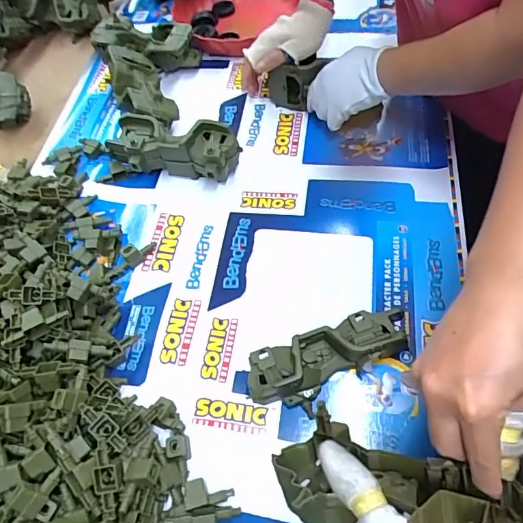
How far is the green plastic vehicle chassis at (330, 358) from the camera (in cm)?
48.2
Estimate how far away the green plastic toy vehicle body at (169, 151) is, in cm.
63.7
